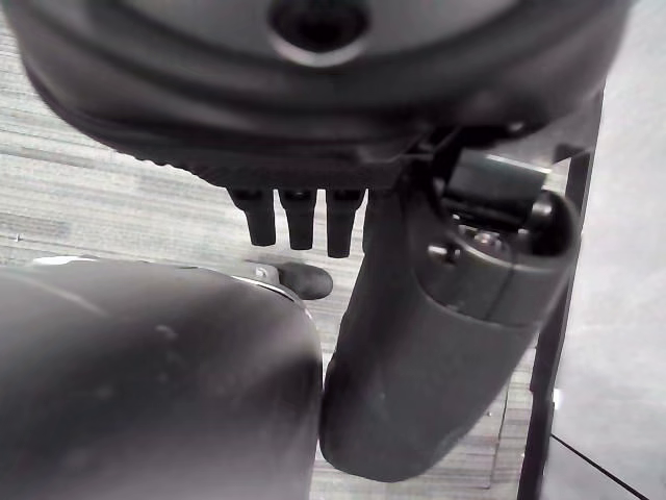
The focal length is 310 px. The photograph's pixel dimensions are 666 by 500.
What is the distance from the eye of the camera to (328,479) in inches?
24.64

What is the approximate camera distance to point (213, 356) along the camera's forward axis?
0.07 meters

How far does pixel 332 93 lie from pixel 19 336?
6.9 centimetres

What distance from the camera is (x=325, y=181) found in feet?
0.23

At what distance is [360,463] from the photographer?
0.361 feet

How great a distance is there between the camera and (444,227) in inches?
2.27

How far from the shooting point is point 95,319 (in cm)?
6.3

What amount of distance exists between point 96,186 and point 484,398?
29.47 inches

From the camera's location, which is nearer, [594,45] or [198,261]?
[594,45]

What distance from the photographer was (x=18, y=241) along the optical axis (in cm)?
58.9

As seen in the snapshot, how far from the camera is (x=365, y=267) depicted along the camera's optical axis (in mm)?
85

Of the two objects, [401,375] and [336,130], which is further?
[401,375]

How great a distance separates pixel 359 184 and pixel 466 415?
63mm

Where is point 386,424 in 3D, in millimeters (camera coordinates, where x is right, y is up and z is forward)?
(15, -47, 90)

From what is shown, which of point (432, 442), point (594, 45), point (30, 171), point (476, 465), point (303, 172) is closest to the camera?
point (594, 45)

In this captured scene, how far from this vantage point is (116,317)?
0.217 ft

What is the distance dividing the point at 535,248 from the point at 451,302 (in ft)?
0.06

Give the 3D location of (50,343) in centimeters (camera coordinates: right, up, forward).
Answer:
(-5.2, -1.5, 5.6)

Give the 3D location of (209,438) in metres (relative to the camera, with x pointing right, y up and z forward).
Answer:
(-0.024, -0.034, 0.061)

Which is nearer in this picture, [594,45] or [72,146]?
[594,45]

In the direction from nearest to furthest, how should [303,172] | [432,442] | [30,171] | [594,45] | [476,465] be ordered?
[594,45] → [303,172] → [432,442] → [30,171] → [476,465]

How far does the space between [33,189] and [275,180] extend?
776 mm

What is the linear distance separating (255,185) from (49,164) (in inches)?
29.90
